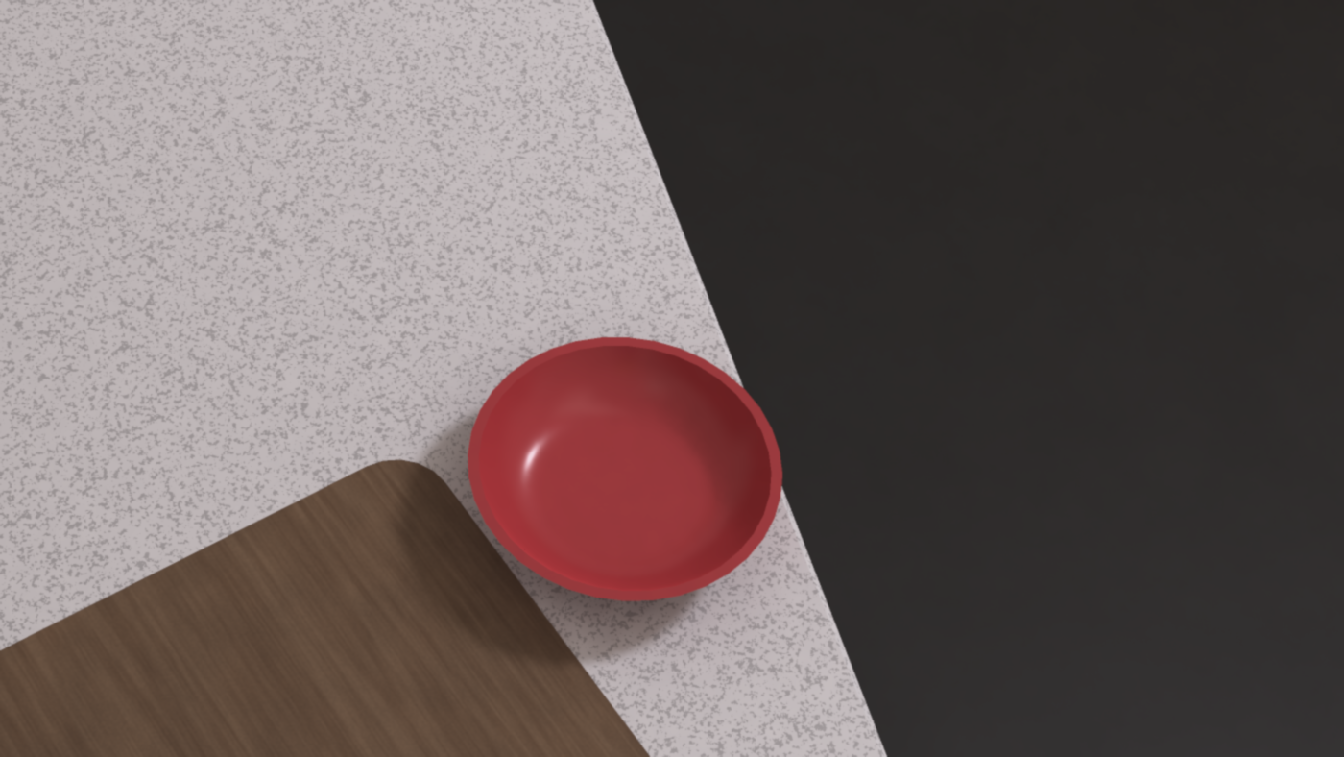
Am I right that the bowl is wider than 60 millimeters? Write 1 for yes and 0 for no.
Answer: 1
